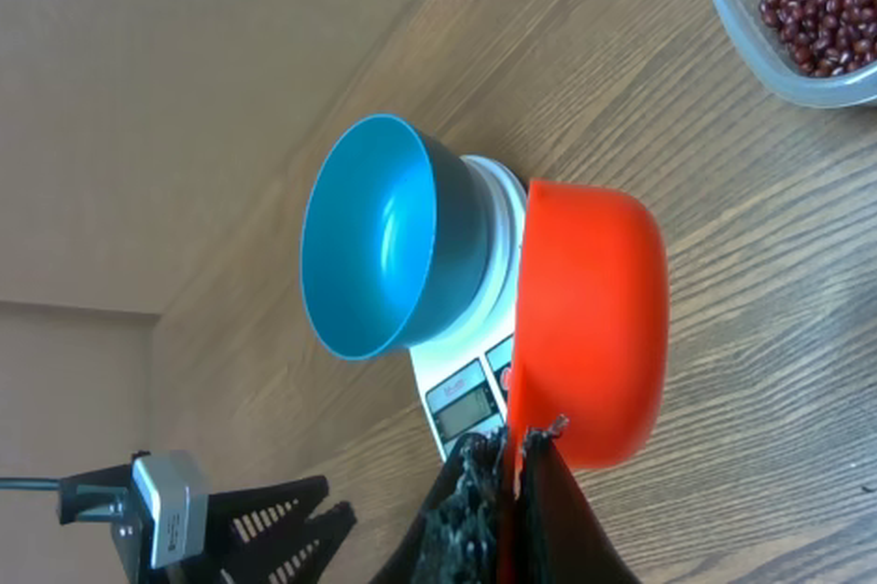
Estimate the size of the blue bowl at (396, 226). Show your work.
Physical size: about 15.2 cm
Edges: (394, 116), (394, 347)
Size in pixels = 347 - 116 = 231 px
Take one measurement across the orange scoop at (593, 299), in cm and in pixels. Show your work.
Physical size: about 5.4 cm
Edges: (578, 467), (604, 189)
Size in pixels = sqrt((604 - 578)^2 + (467 - 189)^2) = 279 px
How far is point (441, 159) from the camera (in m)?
0.38
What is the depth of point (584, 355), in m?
0.10
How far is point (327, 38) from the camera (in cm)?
61.1
